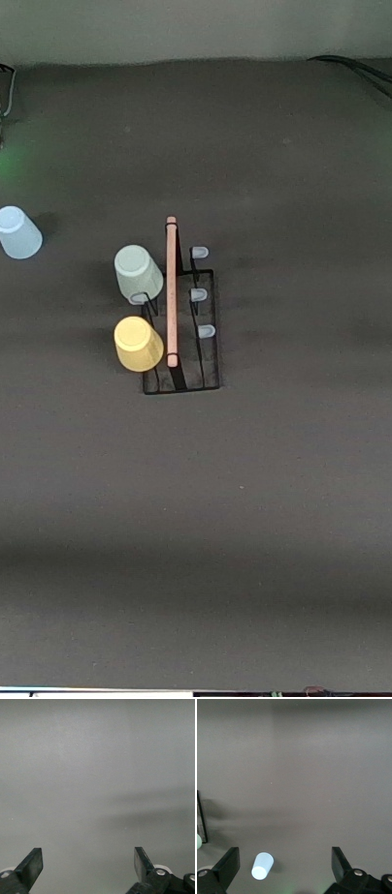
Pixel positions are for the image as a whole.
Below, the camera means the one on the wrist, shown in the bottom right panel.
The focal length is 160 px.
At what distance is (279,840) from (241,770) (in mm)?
308

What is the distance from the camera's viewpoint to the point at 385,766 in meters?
0.553

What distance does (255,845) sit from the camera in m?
0.644

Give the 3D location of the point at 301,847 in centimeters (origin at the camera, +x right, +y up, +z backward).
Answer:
(2.8, -20.7, -63.6)

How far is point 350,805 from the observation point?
0.589 m

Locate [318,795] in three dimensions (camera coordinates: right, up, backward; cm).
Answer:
(8.8, 0.5, -58.6)

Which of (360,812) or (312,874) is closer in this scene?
(360,812)

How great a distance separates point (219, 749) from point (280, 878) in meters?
0.579

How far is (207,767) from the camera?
0.585m

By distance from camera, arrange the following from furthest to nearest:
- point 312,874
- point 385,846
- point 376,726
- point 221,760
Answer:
1. point 312,874
2. point 385,846
3. point 221,760
4. point 376,726

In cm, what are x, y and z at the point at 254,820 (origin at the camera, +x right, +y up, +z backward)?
(-16.0, -9.4, -62.0)

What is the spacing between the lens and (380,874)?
645mm

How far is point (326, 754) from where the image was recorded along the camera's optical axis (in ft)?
1.816

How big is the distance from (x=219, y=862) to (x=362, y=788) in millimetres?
553

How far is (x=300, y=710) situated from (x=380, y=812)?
46.8 centimetres

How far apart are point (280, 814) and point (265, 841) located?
132 millimetres

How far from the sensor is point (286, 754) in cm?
56.0

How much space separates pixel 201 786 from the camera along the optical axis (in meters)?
0.603

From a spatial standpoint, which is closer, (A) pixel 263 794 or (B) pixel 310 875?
(A) pixel 263 794

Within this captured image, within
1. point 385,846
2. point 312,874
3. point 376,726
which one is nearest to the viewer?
point 376,726

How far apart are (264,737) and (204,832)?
45.4 cm

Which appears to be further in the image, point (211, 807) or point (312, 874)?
point (312, 874)

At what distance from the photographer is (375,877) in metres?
0.649
